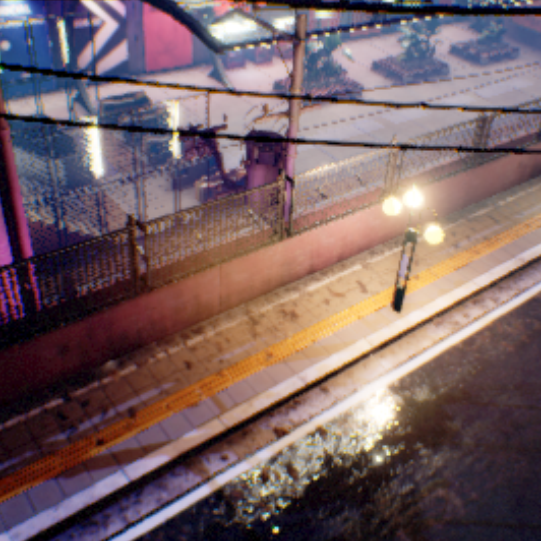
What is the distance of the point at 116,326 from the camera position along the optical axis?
380 inches

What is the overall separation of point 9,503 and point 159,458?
5.74ft

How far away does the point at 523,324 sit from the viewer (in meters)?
11.3

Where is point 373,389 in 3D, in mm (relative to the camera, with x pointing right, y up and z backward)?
(1629, -1799, -10005)

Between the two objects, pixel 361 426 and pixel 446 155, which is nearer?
pixel 361 426

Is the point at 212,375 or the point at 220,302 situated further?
the point at 220,302

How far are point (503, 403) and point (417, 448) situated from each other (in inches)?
67.5

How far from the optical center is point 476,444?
30.3 ft

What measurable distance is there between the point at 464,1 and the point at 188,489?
1782 inches

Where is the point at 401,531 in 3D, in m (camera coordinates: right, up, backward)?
(1.68, -3.23, -8.19)

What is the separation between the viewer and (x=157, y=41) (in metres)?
33.0

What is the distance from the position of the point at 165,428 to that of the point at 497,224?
8214 mm

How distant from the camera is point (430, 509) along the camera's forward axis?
8.43 meters

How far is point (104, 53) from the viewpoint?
31.8 m

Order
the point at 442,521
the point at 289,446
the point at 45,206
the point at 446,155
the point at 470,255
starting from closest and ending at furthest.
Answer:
1. the point at 442,521
2. the point at 289,446
3. the point at 470,255
4. the point at 45,206
5. the point at 446,155

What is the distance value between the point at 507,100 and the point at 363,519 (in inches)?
1243

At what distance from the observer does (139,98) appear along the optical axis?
2895cm

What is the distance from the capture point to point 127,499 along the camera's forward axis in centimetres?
847

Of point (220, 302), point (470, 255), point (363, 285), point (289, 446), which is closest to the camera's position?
point (289, 446)

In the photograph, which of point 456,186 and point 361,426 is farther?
point 456,186

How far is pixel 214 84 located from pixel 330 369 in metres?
26.5

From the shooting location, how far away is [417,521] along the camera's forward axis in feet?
27.2

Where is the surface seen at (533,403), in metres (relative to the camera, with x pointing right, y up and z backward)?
(4.13, -2.05, -9.87)
